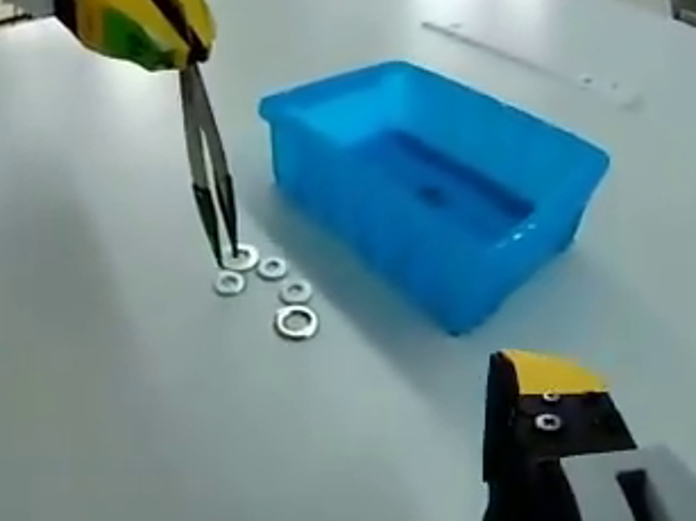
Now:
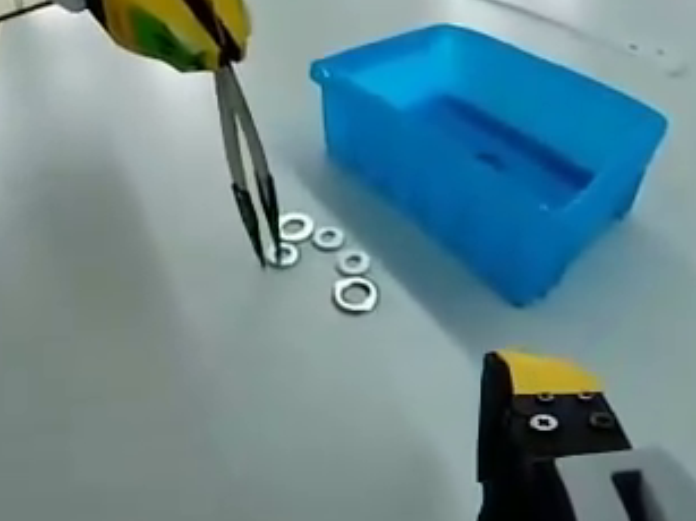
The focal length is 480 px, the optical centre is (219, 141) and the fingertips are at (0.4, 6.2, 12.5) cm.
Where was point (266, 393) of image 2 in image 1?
[212, 412]
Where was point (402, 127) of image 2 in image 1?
[348, 163]
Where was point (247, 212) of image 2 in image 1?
[207, 211]
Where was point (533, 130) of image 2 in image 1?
[479, 164]
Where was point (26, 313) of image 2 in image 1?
out of view
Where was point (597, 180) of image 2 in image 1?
[537, 214]
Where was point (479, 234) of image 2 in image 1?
[419, 265]
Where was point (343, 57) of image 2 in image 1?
[293, 94]
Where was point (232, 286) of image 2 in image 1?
[183, 311]
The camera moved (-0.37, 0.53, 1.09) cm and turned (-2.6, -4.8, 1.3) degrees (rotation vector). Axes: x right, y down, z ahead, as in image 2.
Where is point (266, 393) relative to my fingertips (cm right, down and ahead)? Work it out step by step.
Match in image 1: (212, 412)
Lens distortion: too large to triangulate
Estimated depth ≈ 15.2 cm
Right of the camera ≈ 1.7 cm
Down from the camera ≈ 8.9 cm
From the fingertips = (right, down, depth) - fingertips = (1.7, 8.9, 15.2) - (0.4, 6.2, 12.5) = (1.3, 2.7, 2.7) cm
Between the fingers? no
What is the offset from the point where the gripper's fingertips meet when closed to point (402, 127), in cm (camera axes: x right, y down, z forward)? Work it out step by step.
Match in image 1: (348, 163)
Lens distortion: too large to triangulate
Estimated depth ≈ 19.9 cm
Right of the camera ≈ 8.0 cm
Down from the camera ≈ -0.6 cm
From the fingertips = (right, down, depth) - fingertips = (8.0, -0.6, 19.9) - (0.4, 6.2, 12.5) = (7.6, -6.8, 7.4) cm
Between the fingers? no
